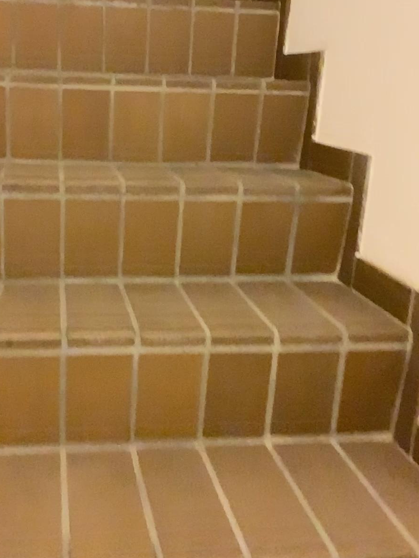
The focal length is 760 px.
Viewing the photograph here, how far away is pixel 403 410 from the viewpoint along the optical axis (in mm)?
1197

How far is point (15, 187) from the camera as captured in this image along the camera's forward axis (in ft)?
4.22

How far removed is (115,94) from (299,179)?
1.37 ft

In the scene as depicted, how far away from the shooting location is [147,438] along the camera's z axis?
1126 millimetres

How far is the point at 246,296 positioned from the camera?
4.42ft

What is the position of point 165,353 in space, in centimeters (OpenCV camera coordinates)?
(-6, 11, 111)

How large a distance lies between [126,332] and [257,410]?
0.24 meters

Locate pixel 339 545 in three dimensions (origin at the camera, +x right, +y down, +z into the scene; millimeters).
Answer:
(162, 334, 979)

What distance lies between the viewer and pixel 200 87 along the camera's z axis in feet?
5.12

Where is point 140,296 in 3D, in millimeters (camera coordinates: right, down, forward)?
(-120, 31, 1309)

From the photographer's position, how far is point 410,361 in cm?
118

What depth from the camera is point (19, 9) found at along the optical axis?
179cm

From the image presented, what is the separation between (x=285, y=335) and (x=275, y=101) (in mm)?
627

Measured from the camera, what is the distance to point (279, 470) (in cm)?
110

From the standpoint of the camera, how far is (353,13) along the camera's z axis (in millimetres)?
1411

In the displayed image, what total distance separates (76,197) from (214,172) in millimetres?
291
